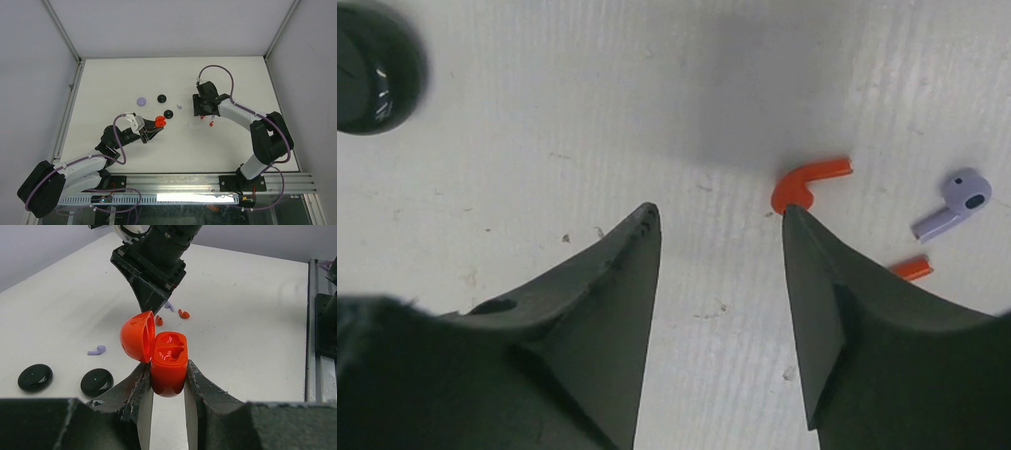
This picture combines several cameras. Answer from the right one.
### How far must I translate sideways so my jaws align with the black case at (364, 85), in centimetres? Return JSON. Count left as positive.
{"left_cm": 12.9}

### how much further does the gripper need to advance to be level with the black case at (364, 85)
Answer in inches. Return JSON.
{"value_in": 1.9}

